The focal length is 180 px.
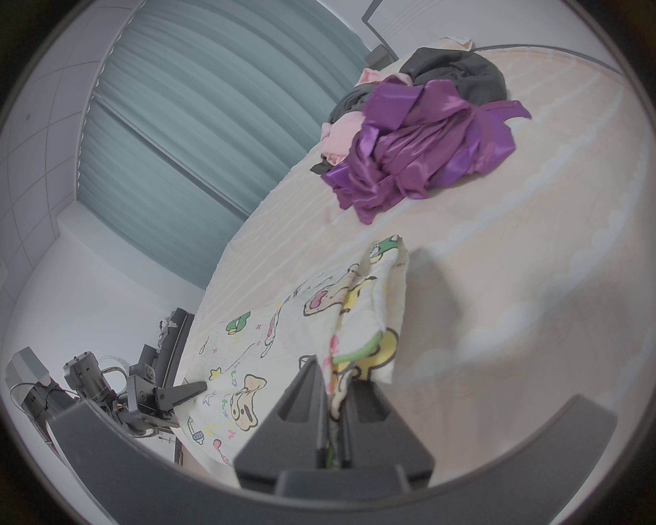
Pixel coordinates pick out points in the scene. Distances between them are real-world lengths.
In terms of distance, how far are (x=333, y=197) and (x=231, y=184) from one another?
149.1 cm

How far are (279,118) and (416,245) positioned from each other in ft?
4.892

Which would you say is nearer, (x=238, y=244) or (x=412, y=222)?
(x=412, y=222)

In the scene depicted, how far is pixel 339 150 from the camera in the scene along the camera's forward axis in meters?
0.291

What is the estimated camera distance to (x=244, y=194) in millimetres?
1476

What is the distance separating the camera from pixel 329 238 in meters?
0.268

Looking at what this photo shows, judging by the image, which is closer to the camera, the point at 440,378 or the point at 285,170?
the point at 440,378

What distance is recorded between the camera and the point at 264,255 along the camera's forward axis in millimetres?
455

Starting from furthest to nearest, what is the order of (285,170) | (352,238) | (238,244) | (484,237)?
(285,170) → (238,244) → (352,238) → (484,237)

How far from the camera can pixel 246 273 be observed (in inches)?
20.01

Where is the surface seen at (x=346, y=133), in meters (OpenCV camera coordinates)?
(0.034, -0.228, 0.268)

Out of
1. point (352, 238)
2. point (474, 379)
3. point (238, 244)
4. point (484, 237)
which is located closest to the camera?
point (474, 379)

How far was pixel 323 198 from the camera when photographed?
14.84 inches

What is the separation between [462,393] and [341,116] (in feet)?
1.342

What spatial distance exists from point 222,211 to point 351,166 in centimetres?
174.0

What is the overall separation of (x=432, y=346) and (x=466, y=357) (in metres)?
0.024

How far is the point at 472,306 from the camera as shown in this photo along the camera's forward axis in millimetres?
95

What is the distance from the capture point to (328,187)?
394mm

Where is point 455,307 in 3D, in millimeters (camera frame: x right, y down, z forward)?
(87, 30, 103)

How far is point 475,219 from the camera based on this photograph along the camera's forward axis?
0.119 meters

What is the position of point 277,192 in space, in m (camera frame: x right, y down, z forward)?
(-0.288, -0.402, 0.952)

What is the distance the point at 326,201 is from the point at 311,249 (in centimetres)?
12.3

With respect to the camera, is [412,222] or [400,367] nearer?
[400,367]
